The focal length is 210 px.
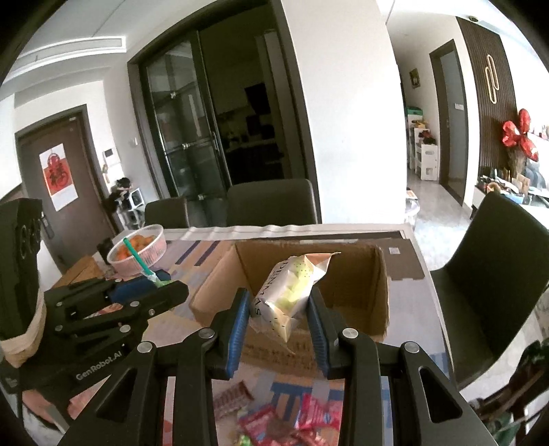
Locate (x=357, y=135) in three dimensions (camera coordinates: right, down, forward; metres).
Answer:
(0.477, -0.606, 1.110)

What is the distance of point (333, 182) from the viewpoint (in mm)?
1316

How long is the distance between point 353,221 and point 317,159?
19.64 inches

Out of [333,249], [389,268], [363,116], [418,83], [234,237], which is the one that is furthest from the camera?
[418,83]

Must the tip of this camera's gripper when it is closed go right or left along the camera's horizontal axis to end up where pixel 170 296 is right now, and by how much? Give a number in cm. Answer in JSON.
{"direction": "left", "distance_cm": 7.9}

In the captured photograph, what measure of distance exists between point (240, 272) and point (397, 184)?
4.072ft

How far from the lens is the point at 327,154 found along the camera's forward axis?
1230 millimetres

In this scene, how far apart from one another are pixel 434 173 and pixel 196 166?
336.6 centimetres

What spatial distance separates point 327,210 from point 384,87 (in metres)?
0.918

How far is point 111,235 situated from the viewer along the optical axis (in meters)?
1.958

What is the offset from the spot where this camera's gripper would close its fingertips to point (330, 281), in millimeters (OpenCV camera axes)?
(84, 37, 199)

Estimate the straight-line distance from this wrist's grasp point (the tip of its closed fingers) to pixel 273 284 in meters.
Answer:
0.016

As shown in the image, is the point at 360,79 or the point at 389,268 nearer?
the point at 389,268

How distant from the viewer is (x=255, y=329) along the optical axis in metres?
0.106

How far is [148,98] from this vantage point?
4.650ft

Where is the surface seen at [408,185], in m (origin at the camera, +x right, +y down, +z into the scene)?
(1.929, -0.749, 2.645)

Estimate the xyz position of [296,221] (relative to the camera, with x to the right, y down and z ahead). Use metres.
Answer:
(0.071, -0.055, 0.783)

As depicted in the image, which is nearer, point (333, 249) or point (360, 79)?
point (333, 249)

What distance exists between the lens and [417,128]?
2.599 metres

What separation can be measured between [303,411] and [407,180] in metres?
3.479

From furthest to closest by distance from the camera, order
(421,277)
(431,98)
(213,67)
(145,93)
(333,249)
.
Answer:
(431,98) → (145,93) → (213,67) → (421,277) → (333,249)

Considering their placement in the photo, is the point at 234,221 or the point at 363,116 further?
the point at 363,116

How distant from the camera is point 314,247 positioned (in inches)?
11.99

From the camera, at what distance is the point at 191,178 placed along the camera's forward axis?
1.819 m

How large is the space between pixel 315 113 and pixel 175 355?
52.56 inches

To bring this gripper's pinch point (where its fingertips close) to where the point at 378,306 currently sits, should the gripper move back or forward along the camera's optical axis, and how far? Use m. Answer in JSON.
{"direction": "forward", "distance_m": 0.113}

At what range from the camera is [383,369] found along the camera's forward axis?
6.2cm
